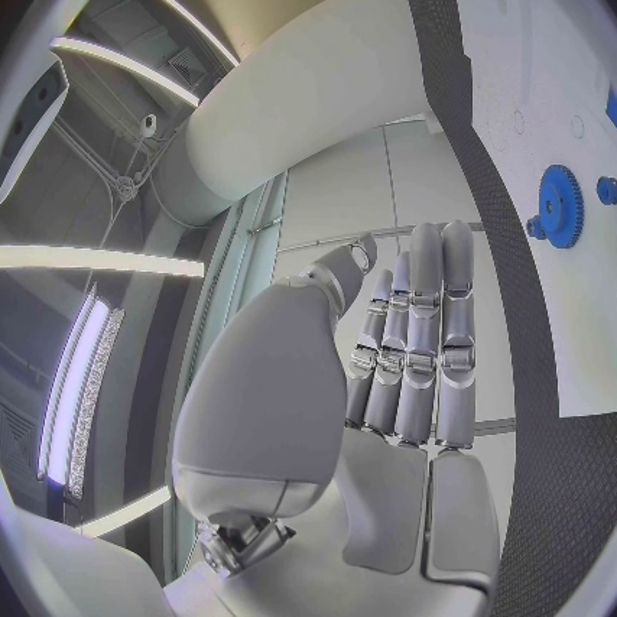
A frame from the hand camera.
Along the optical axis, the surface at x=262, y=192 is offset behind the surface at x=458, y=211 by 1.32 metres.
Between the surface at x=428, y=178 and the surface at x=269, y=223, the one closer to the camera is the surface at x=428, y=178.
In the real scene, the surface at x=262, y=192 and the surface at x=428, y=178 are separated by 1.88 metres, point to point.
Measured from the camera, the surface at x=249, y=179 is 1.59 metres away.
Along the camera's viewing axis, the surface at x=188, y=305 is 1.58 metres out.
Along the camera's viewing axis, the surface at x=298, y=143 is 1.29 metres out.
